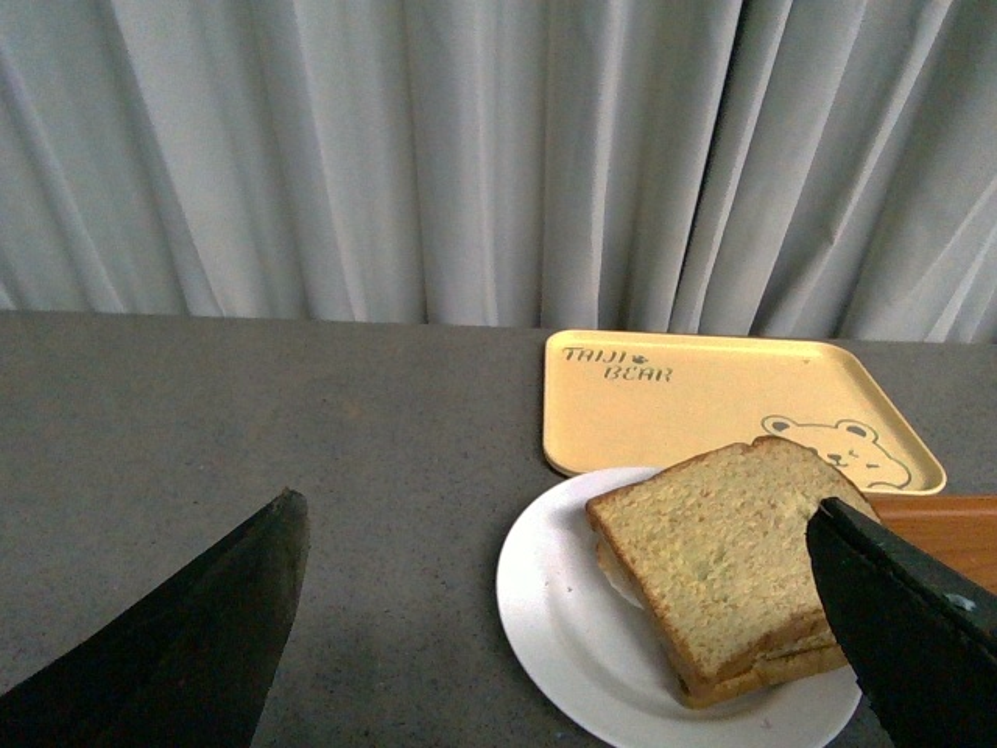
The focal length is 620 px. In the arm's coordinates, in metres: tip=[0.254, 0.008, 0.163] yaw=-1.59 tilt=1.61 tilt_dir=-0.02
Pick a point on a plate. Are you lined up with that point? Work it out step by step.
Plate: pixel (569, 625)
Where the gripper would land if lowered vertically: below the picture
Offset right in the picture: about 0.039 m
Offset up in the picture: about 0.171 m
Picture right, in the arm's axes = (cos(yaw), sin(yaw)) = (cos(-1.59), sin(-1.59)) = (-0.019, -1.000)
Picture up, in the arm's axes = (-sin(yaw), cos(yaw)) = (1.000, -0.019)
Move = offset right * picture right + offset up * picture up = 0.039 * (-0.019, -1.000) + 0.171 * (1.000, -0.019) = (0.170, -0.042) m
Goal = tip + move = (0.254, 0.008) + (0.170, -0.042) = (0.424, -0.034) m
Length of the move = sqrt(0.170^2 + (-0.042)^2) = 0.175 m
Lined up (within 0.02 m)? 0.175 >= 0.02, so no
